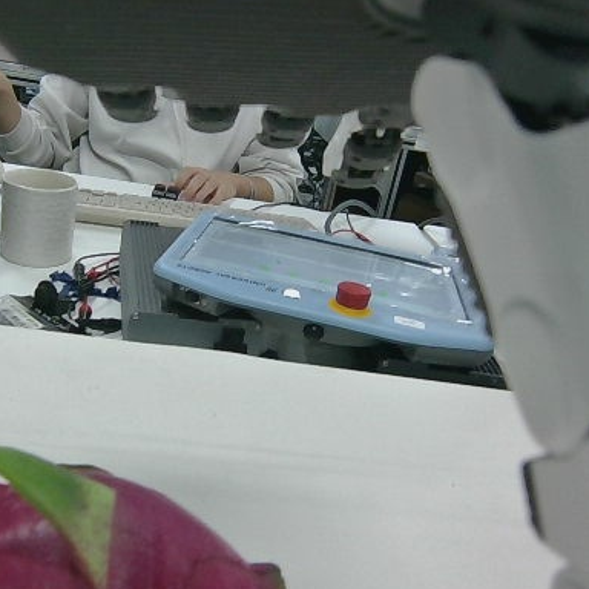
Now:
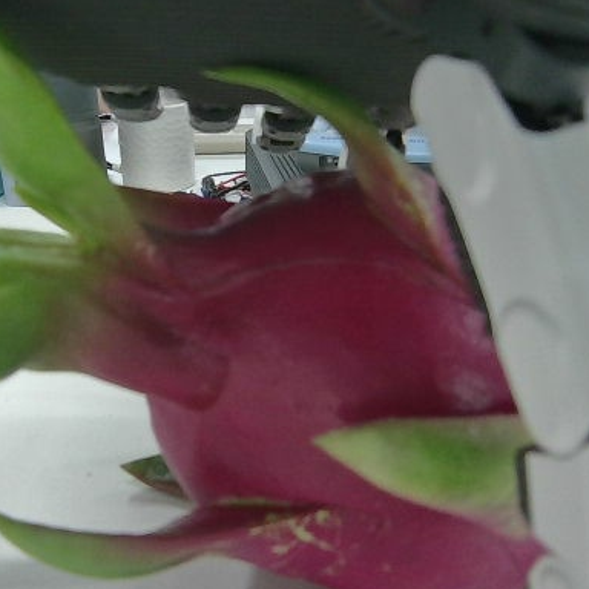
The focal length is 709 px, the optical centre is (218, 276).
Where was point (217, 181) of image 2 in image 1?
[88, 267]
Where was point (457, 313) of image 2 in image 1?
out of view
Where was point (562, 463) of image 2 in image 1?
on the gripper
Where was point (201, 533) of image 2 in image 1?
out of view
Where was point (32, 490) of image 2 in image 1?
out of view
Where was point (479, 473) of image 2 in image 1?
out of view
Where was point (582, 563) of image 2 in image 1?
out of view
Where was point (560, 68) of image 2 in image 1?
on the gripper
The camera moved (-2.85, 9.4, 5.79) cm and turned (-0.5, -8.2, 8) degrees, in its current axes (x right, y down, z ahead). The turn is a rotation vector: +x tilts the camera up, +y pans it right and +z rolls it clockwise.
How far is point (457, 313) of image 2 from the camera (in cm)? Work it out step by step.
Same point in image 1: out of view, so can't triangulate
Depth ≈ 12.2 cm
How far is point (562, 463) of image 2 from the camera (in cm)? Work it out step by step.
Same point in image 1: it moves with the camera, so can't triangulate
Depth ≈ 7.3 cm
